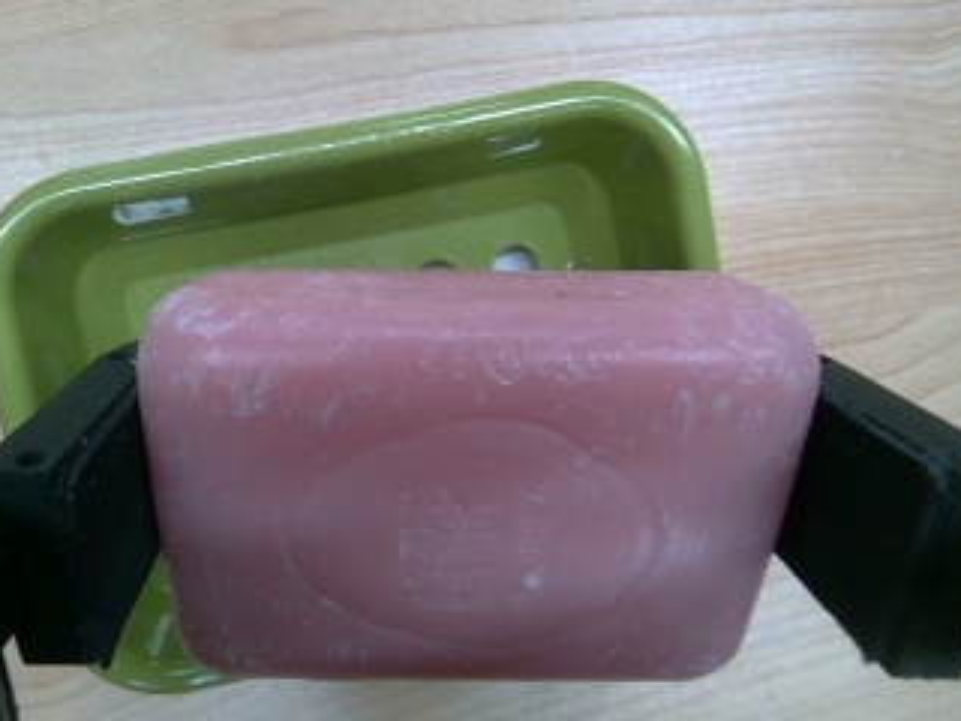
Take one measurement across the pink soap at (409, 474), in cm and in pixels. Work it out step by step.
Actual size ≈ 7.6 cm
Endpoints: (154, 474), (794, 474)
Size in pixels = 794 - 154 = 640 px
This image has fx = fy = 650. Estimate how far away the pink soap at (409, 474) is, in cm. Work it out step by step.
Depth = focal length × actual size / size in pixels = 650 × 7.6 / 640 = 7.7 cm
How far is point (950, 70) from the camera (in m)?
0.154
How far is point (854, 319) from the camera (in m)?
0.157
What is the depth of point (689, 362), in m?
0.070
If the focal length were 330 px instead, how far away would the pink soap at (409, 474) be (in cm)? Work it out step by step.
Depth = focal length × actual size / size in pixels = 330 × 7.6 / 640 = 3.9 cm
